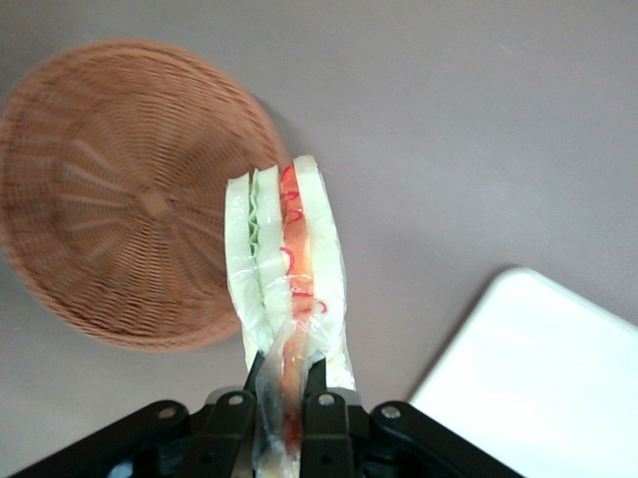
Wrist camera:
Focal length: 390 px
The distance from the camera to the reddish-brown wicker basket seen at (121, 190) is 40.2 cm.
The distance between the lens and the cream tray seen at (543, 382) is 45.0 cm.
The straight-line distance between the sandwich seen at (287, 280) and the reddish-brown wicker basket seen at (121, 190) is 31.9 cm.
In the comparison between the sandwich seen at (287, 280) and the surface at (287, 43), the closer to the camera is the sandwich seen at (287, 280).
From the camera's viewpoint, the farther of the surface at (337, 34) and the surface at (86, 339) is the surface at (86, 339).
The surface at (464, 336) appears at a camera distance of 43.6 cm.
